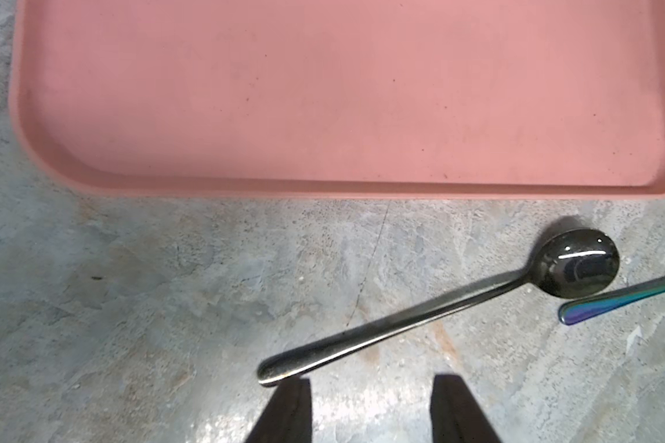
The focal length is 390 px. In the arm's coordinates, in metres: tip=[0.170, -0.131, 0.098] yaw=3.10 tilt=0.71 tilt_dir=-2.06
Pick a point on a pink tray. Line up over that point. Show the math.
Pink tray: pixel (322, 6)
Spot straight below the gripper: (303, 317)
Error right in the image: about 0.004 m
Error up in the image: about 0.144 m
Image right, in the arm's axes = (cos(yaw), sin(yaw)) = (cos(3.10), sin(3.10)) = (-0.999, 0.042)
Image up, in the arm's axes = (-sin(yaw), cos(yaw)) = (-0.042, -0.999)
Move = error right * image right + error up * image up = 0.004 * (-0.999, 0.042) + 0.144 * (-0.042, -0.999) = (-0.010, -0.144) m
Target = tip + move = (0.170, -0.131) + (-0.010, -0.144) = (0.160, -0.275) m
Distance to move = sqrt((-0.010)^2 + (-0.144)^2) = 0.144 m
Lined up already (within 0.02 m)? 0.144 >= 0.02, so no
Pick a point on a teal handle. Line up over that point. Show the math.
Teal handle: pixel (577, 310)
Spot straight below the gripper: (303, 317)
Error right in the image: about 0.166 m
Error up in the image: about -0.006 m
Image right, in the arm's axes = (cos(yaw), sin(yaw)) = (cos(3.10), sin(3.10)) = (-0.999, 0.042)
Image up, in the arm's axes = (-sin(yaw), cos(yaw)) = (-0.042, -0.999)
Move = error right * image right + error up * image up = 0.166 * (-0.999, 0.042) + (-0.006) * (-0.042, -0.999) = (-0.166, 0.013) m
Target = tip + move = (0.170, -0.131) + (-0.166, 0.013) = (0.004, -0.118) m
Distance to move = sqrt((-0.166)^2 + 0.013^2) = 0.167 m
Lined up already (within 0.02 m)? 0.167 >= 0.02, so no
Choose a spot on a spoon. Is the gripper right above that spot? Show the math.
Spoon: pixel (573, 264)
Spot straight below the gripper: (303, 317)
Error right in the image: about 0.149 m
Error up in the image: about 0.020 m
Image right, in the arm's axes = (cos(yaw), sin(yaw)) = (cos(3.10), sin(3.10)) = (-0.999, 0.042)
Image up, in the arm's axes = (-sin(yaw), cos(yaw)) = (-0.042, -0.999)
Move = error right * image right + error up * image up = 0.149 * (-0.999, 0.042) + 0.020 * (-0.042, -0.999) = (-0.150, -0.014) m
Target = tip + move = (0.170, -0.131) + (-0.150, -0.014) = (0.020, -0.145) m
Distance to move = sqrt((-0.150)^2 + (-0.014)^2) = 0.151 m
Lined up (within 0.02 m)? 0.151 >= 0.02, so no
